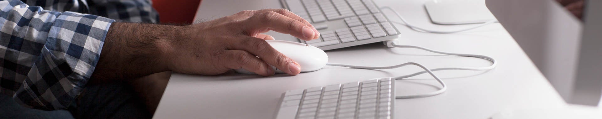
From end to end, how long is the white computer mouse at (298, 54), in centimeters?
I'd say 10.8 cm.

